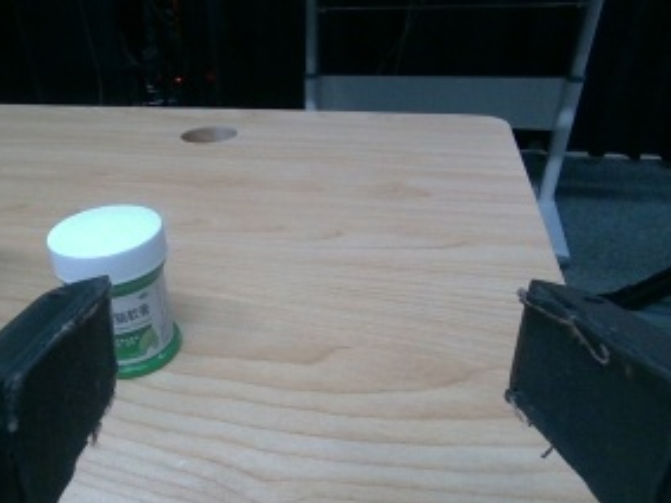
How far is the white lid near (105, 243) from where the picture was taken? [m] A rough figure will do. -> 0.17 m
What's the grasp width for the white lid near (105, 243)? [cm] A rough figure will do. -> 4 cm
